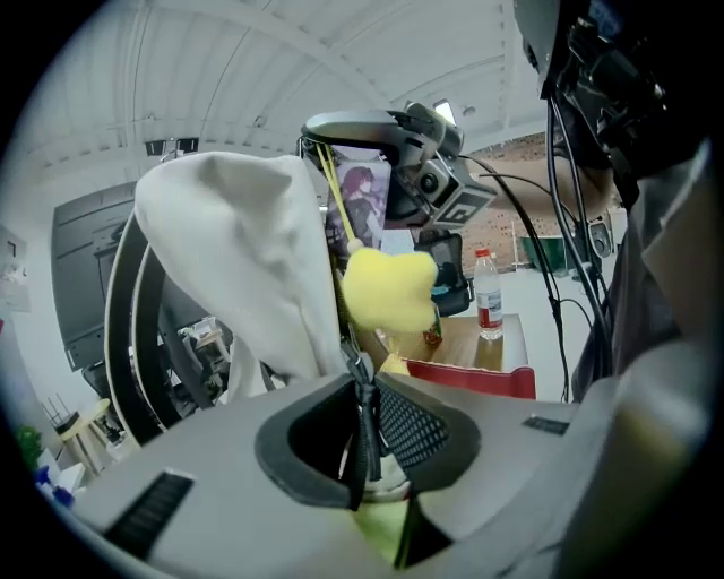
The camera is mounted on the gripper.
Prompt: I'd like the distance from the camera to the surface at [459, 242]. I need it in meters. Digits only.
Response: 1.847

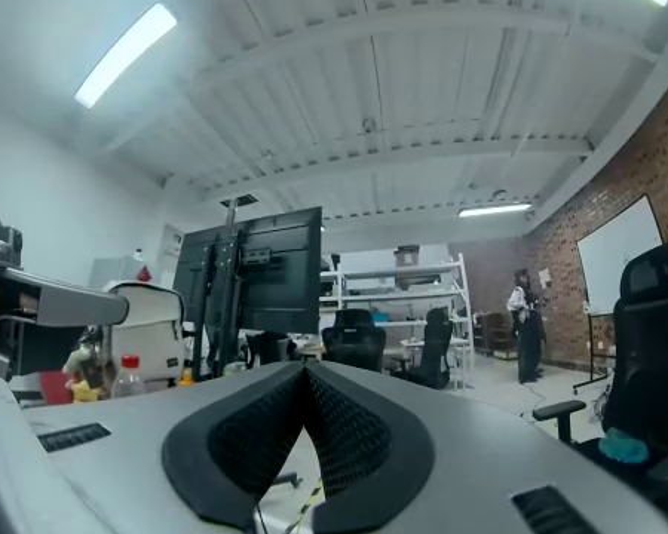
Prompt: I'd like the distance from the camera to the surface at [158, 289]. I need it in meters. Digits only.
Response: 0.755

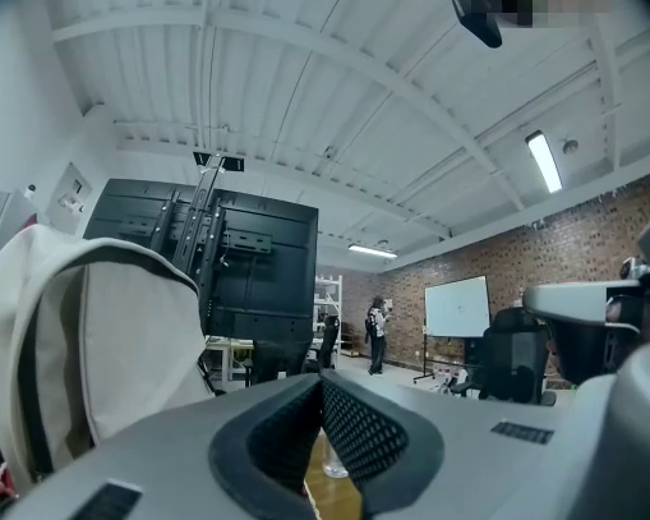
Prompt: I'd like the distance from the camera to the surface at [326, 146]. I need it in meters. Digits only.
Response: 2.288

